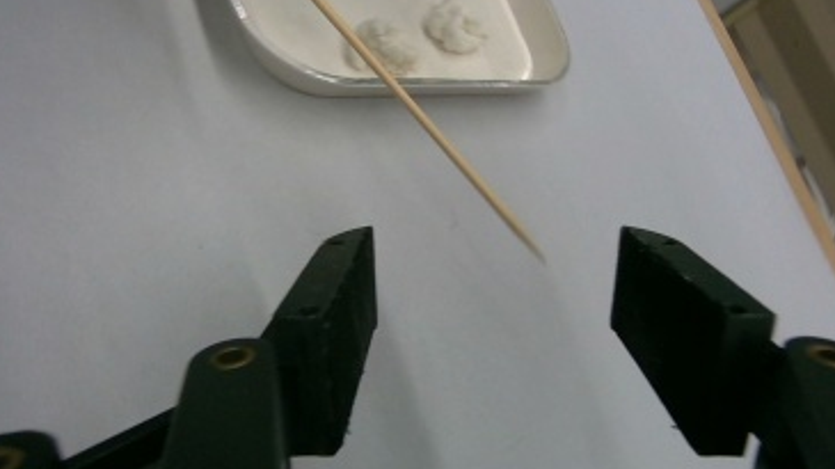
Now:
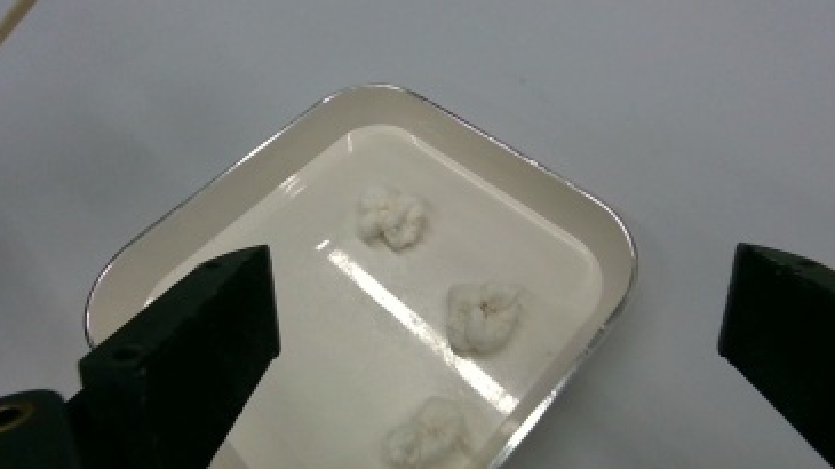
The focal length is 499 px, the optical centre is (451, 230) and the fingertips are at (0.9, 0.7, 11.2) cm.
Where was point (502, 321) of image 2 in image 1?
[468, 40]
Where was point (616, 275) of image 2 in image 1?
[547, 67]
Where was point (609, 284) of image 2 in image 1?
[539, 69]
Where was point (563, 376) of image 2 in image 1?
[503, 82]
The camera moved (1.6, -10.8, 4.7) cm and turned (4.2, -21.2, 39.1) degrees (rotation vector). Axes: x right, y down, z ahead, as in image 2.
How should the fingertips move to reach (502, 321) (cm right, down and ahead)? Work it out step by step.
Match in image 1: (468, 40)
Lens distortion: small
Without the rotation = (468, 40) rotated by (-4.2, 21.2, -39.1) degrees = (528, 44)
Parallax in y = 44 − 321 = -277 px
Pixels from centre = 44 − 230 = -186 px
Depth = (focal length × move down − pixels from centre × move ahead) / parallax = (499 × (-10.8) − (-186) × 4.7) / (-277) = (-5389.2 − (-874.2)) / (-277) = -4515 / (-277) = 16.3 cm
Right of the camera = (x − centre x) × depth / focal length = (502 − 451) × 16.3 / 499 = 1.7 cm
Down from the camera = (y − centre y) × depth / focal length = (321 − 230) × 16.3 / 499 = 3.0 cm
From the fingertips = (right, down, depth) − fingertips = (1.7, 3.0, 16.3) − (0.9, 0.7, 11.2) = (0.8, 2.3, 5.1) cm
Between the fingers? no
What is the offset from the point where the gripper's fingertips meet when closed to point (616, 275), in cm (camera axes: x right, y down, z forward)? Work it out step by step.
Match in image 1: (547, 67)
Lens distortion: small
Without the rotation = (547, 67) rotated by (-4.2, 21.2, -39.1) degrees = (610, 1)
Parallax in y = 1 − 275 = -274 px
Pixels from centre = 1 − 230 = -229 px
Depth = (focal length × move down − pixels from centre × move ahead) / parallax = (499 × (-10.8) − (-229) × 4.7) / (-274) = (-5389.2 − (-1076.3)) / (-274) = -4312.9 / (-274) = 15.7 cm
Right of the camera = (x − centre x) × depth / focal length = (616 − 451) × 15.7 / 499 = 5.2 cm
Down from the camera = (y − centre y) × depth / focal length = (275 − 230) × 15.7 / 499 = 1.4 cm
From the fingertips = (right, down, depth) − fingertips = (5.2, 1.4, 15.7) − (0.9, 0.7, 11.2) = (4.3, 0.7, 4.5) cm
Between the fingers? no
